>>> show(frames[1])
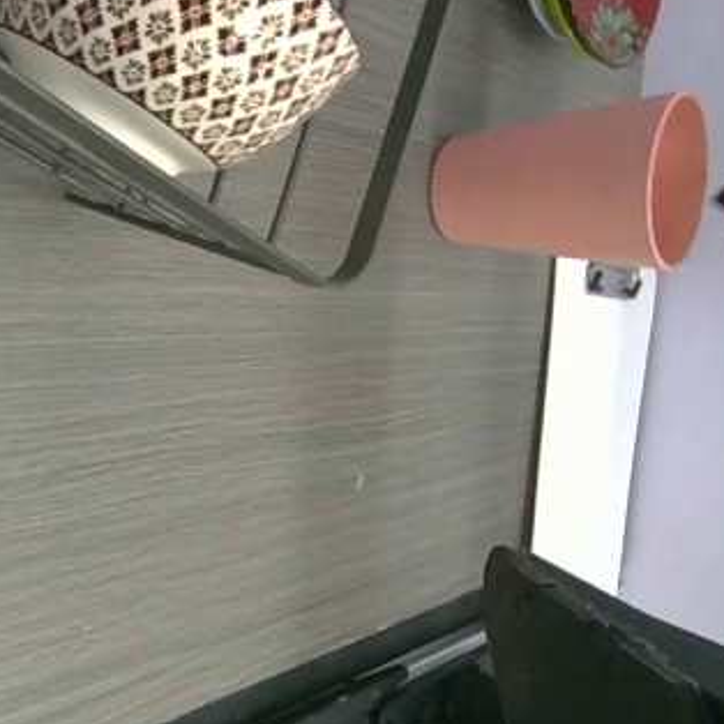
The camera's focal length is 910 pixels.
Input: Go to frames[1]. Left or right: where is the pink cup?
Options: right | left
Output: right
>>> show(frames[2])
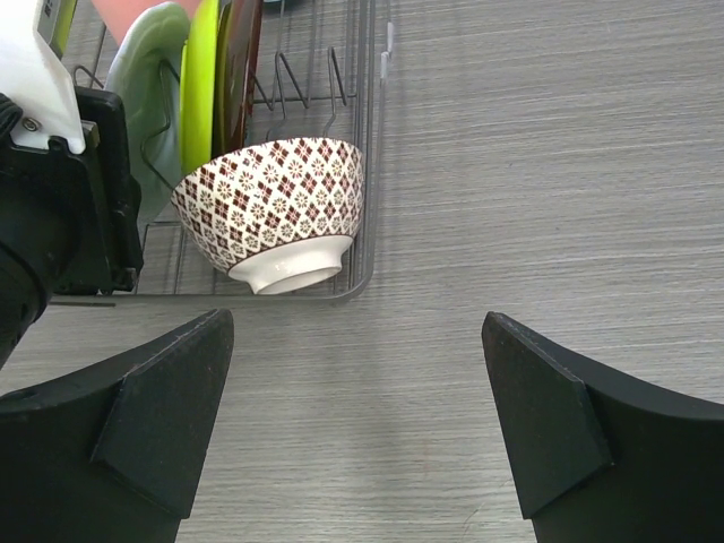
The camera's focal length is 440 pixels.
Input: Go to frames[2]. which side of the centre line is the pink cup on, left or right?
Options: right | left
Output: left
